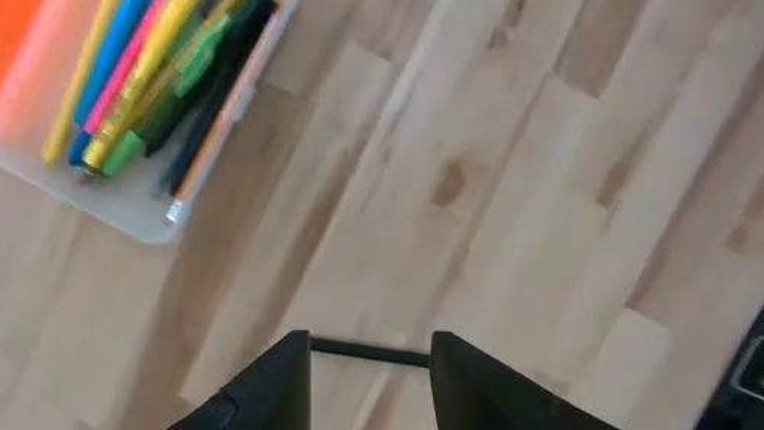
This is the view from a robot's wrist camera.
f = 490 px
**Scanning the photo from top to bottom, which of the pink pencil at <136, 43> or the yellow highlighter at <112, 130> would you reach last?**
the yellow highlighter

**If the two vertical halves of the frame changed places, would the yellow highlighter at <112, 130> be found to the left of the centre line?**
no

